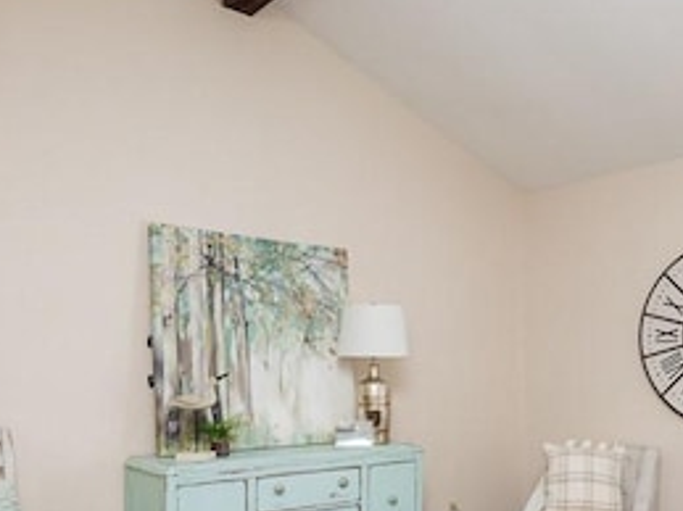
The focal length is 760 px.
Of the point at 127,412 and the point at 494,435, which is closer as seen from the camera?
the point at 127,412

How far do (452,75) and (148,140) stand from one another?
1.48m

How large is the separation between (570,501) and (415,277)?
146cm

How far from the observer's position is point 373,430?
3.72 m

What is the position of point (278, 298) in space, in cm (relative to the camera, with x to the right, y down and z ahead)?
(-27, 22, 364)

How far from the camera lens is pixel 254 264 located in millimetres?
3598

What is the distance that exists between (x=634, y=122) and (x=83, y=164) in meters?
2.47

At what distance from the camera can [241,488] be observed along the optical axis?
3.01 metres

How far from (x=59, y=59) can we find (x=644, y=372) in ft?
9.92

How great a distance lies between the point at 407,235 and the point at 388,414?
1.00 meters

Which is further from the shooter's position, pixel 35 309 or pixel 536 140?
pixel 536 140

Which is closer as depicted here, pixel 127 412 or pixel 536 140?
pixel 127 412

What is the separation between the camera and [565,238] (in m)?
4.40

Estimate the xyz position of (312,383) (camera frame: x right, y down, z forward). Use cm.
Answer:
(-12, 63, 367)

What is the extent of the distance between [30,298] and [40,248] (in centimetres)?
20

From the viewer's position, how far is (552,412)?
4312 mm

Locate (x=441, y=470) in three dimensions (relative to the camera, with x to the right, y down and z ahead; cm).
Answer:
(57, 122, 413)

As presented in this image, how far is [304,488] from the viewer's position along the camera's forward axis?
3158 millimetres

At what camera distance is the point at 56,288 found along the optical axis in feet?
10.4

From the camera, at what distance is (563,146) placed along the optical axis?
4.08 meters

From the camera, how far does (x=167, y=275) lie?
335cm
